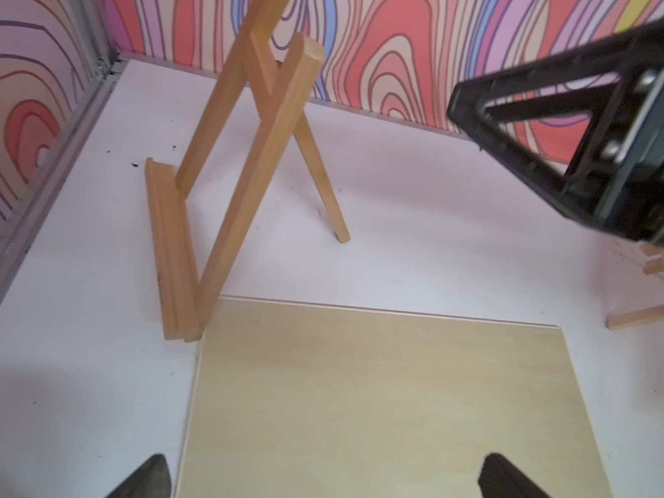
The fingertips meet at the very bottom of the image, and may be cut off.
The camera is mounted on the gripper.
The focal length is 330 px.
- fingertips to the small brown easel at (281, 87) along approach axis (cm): 16.4
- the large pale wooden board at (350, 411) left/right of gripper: right
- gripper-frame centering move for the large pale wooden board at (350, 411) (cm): 2.8 right; 17.6 down
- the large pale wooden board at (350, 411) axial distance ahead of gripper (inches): 7.5
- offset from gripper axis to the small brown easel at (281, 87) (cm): 2.5 left; 9.8 up
